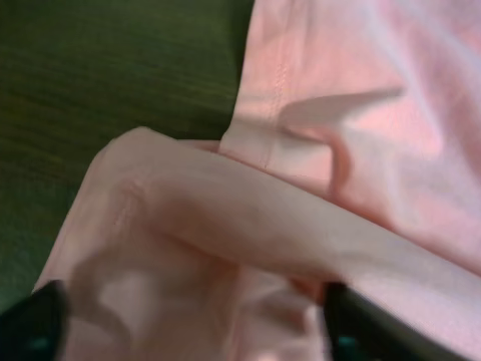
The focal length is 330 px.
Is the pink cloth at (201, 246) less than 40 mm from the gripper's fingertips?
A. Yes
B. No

A.

